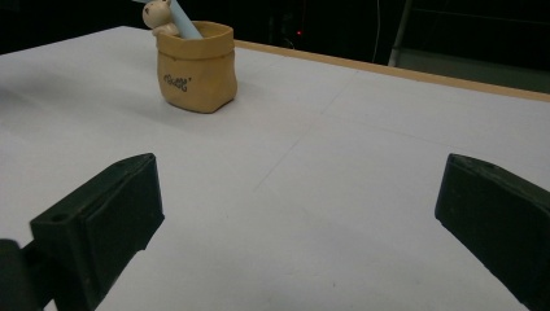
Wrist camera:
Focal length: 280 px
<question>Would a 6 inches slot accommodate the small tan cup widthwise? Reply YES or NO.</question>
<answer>YES</answer>
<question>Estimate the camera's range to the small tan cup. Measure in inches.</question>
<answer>10.4 inches</answer>
